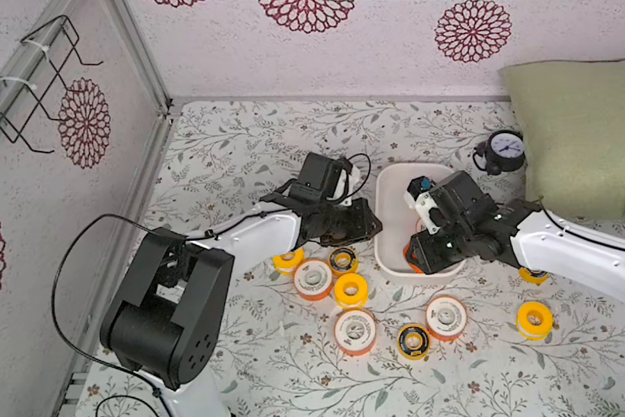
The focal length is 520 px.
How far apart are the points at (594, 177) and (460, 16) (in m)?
0.442
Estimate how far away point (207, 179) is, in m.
1.097
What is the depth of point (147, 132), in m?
1.245
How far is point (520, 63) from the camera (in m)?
1.216
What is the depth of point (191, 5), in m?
1.080
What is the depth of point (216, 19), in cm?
111.5
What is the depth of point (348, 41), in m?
1.159
